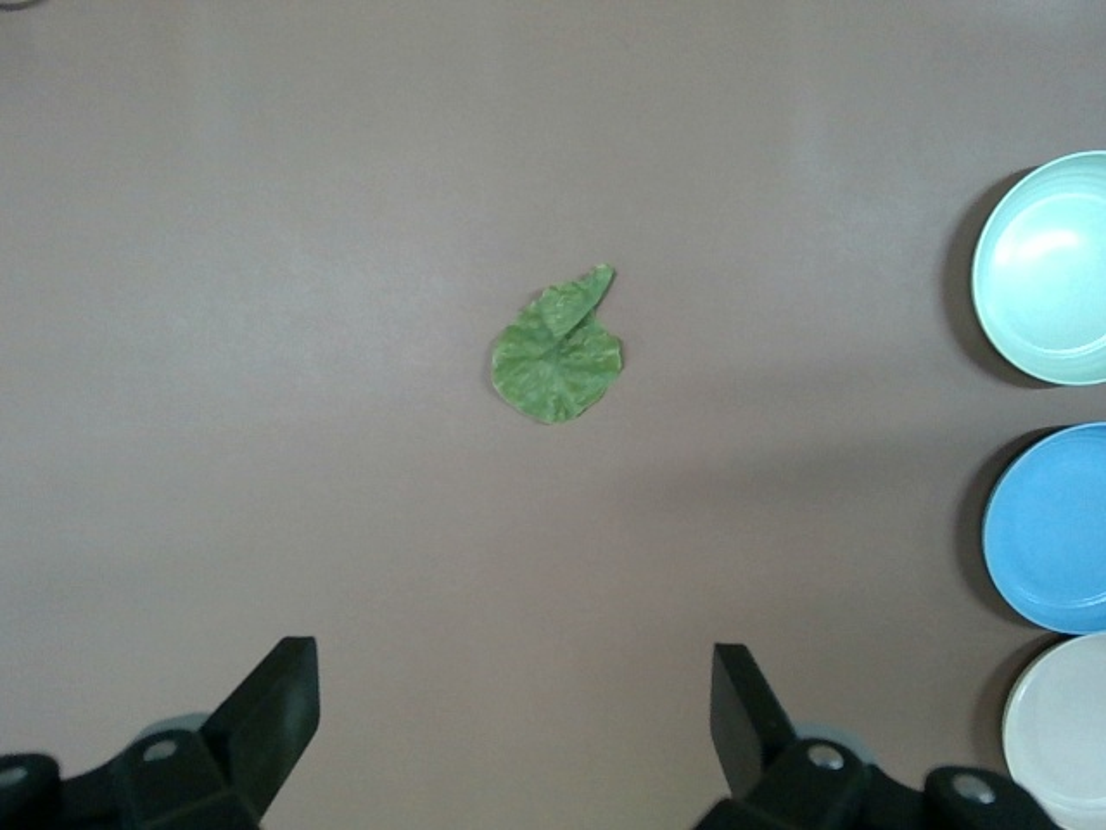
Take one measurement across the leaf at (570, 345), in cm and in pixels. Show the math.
Physical size ~ 10.2 cm
Edges: (529, 305), (609, 384)
Size in pixels = sqrt((609 - 529)**2 + (384 - 305)**2) = 112 px
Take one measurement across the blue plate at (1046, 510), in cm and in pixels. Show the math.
Physical size ~ 16.7 cm
Edges: (1044, 440), (1044, 626)
Size in pixels = 626 - 440 = 186 px
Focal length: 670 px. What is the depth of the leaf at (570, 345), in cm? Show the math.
Depth = focal length * physical size / size in pixels = 670 * 10.2 / 112 = 61.0 cm
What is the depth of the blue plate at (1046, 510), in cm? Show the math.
Depth = focal length * physical size / size in pixels = 670 * 16.7 / 186 = 60.2 cm
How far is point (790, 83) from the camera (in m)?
0.586
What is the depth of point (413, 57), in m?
0.583
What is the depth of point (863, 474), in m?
0.626
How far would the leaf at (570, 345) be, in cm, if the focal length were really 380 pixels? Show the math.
Depth = focal length * physical size / size in pixels = 380 * 10.2 / 112 = 34.6 cm
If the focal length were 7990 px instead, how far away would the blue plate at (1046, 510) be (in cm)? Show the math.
Depth = focal length * physical size / size in pixels = 7990 * 16.7 / 186 = 717.4 cm
